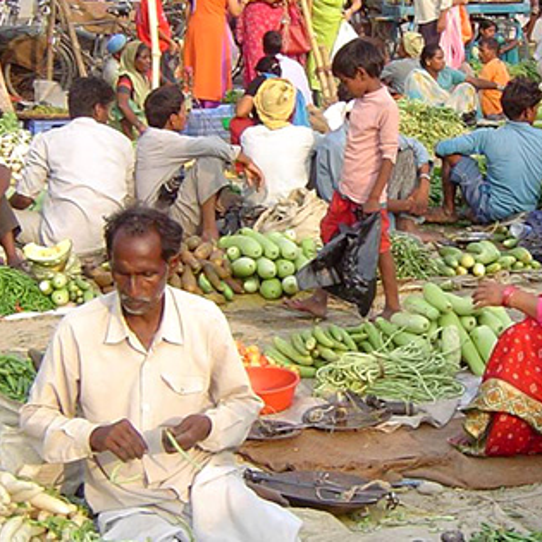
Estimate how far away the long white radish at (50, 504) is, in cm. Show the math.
Endpoints: (32, 496), (73, 514)
Actual span ≈ 12.4 cm
Apparent span = √((73 − 32)² + (514 − 496)²) = 45 px
Focal length ≈ 1330 px
Depth = focal length × actual span ÷ apparent span = 1330 × 12.4 ÷ 45 = 366.5 cm
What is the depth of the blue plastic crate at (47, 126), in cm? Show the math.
Endpoints: (25, 123), (69, 121)
Actual span ≈ 37.7 cm
Apparent span = √((69 − 25)² + (123 − 121)²) = 44 px
Depth = focal length × actual span ÷ apparent span = 1330 × 37.7 ÷ 44 = 1139.6 cm
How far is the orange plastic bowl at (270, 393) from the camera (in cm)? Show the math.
Endpoints: (249, 380), (300, 380)
Actual span ≈ 21.4 cm
Apparent span = 300 − 249 = 51 px
Depth = focal length × actual span ÷ apparent span = 1330 × 21.4 ÷ 51 = 558.1 cm
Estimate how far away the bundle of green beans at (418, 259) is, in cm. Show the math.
Endpoints: (394, 261), (439, 261)
Actual span ≈ 26.9 cm
Apparent span = 439 − 394 = 45 px
Depth = focal length × actual span ÷ apparent span = 1330 × 26.9 ÷ 45 = 795.0 cm
